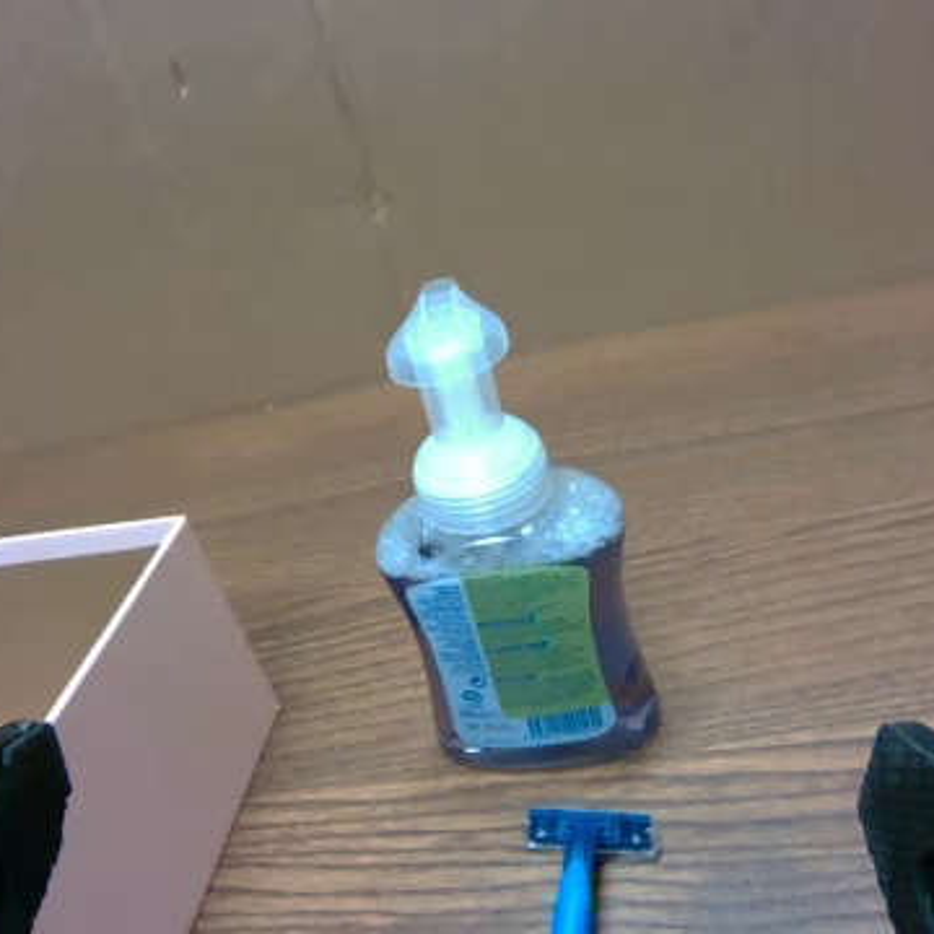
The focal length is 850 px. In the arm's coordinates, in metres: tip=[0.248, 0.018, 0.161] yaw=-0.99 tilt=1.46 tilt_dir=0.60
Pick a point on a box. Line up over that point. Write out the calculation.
Box: pixel (63, 626)
Where the gripper would land: below the picture
Offset right in the picture ≈ -0.199 m
Offset up in the picture ≈ 0.206 m
Picture right, in the arm's axes = (cos(yaw), sin(yaw)) = (cos(-0.99), sin(-0.99)) = (0.549, -0.836)
Picture up, in the arm's axes = (-sin(yaw), cos(yaw)) = (0.836, 0.549)
Move = offset right · picture right + offset up · picture up = -0.199 · (0.549, -0.836) + 0.206 · (0.836, 0.549) = (0.063, 0.279) m
Target = tip + move = (0.248, 0.018) + (0.063, 0.279) = (0.311, 0.297) m
Length of the move = √(0.063² + 0.279²) = 0.286 m
Lined up already (within 0.02 m)? 0.286 ≥ 0.02, so no
